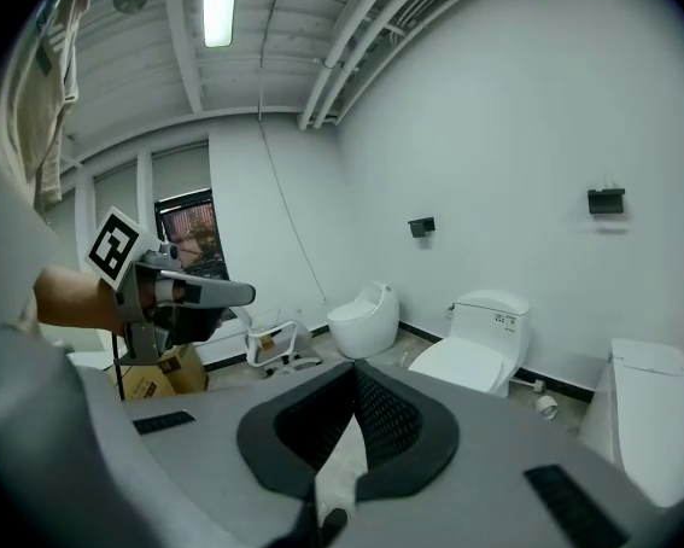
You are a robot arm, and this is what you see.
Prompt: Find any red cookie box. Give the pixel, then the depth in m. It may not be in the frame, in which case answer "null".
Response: null

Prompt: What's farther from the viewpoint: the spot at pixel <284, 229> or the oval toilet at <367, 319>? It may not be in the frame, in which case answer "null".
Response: the spot at pixel <284, 229>

